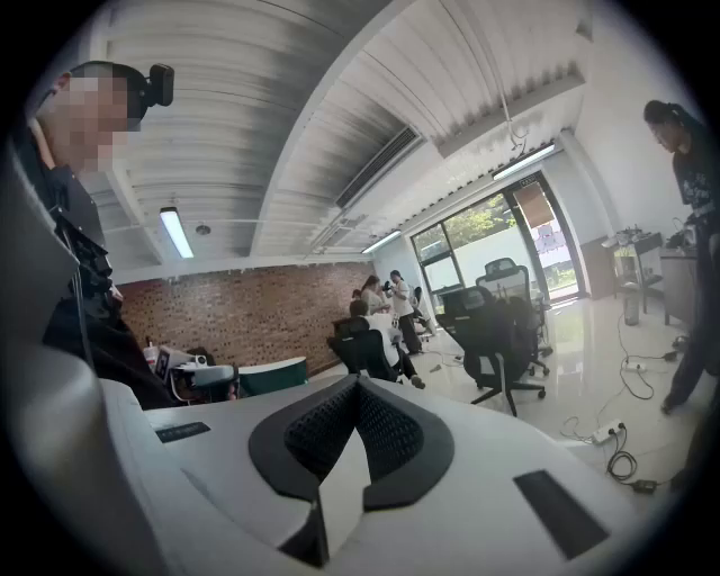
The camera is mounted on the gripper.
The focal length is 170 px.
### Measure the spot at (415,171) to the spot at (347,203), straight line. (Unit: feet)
4.4 ft.

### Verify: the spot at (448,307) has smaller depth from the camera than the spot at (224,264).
Yes.

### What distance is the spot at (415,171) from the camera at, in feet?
8.2 ft.

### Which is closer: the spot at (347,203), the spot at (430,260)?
The spot at (347,203).

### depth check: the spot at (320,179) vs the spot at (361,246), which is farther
The spot at (361,246).

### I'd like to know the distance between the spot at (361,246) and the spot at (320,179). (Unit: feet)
13.8 ft.

